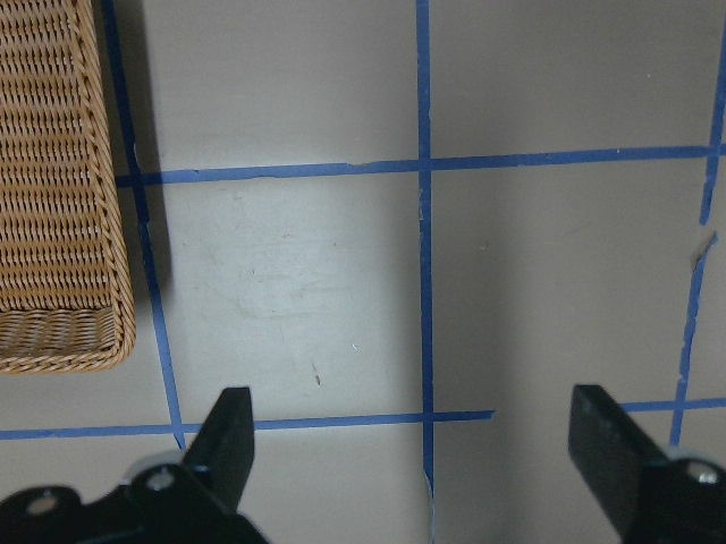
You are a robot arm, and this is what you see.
[request] Where along the depth axis is the spot at pixel (513,200), counting from the camera? (Unit: millimetres)
[reply] Approximately 442 mm.
[request] closer to camera: the spot at pixel (354,445) or the spot at pixel (575,49)?
[reply] The closer one is the spot at pixel (575,49).
[request] I'd like the distance from the camera to the spot at pixel (336,45). (Unit: millimetres)
[reply] I'd say 407 mm.
[request] The spot at pixel (10,20) is how far from the camera? (Unit: millimetres)
[reply] It's roughly 388 mm from the lens.
[request] Tell me how far into the scene the spot at pixel (591,516) sits, measured from the camera. (Unit: millimetres)
[reply] It's roughly 534 mm from the lens.
[request] How far does the camera sit from the spot at pixel (95,173)? (Unit: millimetres)
[reply] I'd estimate 378 mm.
[request] How far is the spot at pixel (575,49) from the spot at pixel (95,173)? (Unit: millimetres)
[reply] About 370 mm, straight-line.
